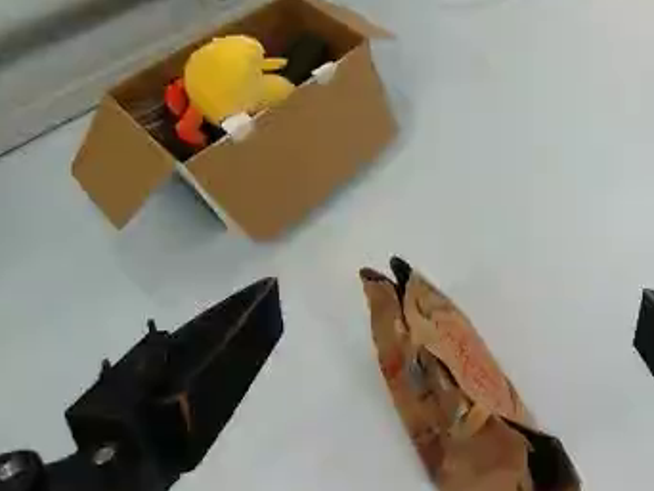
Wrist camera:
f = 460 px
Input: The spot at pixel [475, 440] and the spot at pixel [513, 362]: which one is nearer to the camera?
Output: spot at pixel [475, 440]
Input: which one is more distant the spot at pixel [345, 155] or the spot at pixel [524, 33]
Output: spot at pixel [524, 33]
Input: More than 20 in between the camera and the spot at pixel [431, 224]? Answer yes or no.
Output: yes
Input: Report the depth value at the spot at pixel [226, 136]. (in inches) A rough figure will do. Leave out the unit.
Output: 34
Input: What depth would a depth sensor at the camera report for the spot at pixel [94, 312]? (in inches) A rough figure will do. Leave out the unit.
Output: 44
